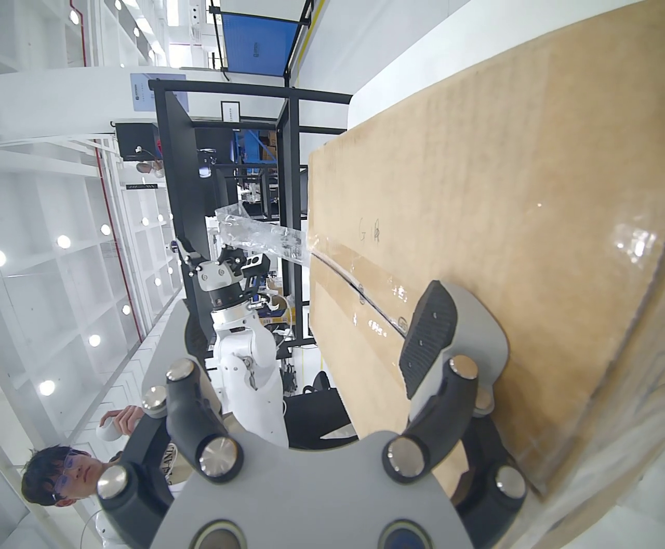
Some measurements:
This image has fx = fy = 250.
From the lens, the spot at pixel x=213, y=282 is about 17.6 inches away.
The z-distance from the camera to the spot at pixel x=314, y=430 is 34.8 inches.
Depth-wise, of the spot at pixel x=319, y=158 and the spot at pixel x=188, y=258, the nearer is the spot at pixel x=319, y=158.
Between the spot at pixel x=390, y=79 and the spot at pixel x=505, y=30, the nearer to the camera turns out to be the spot at pixel x=505, y=30.
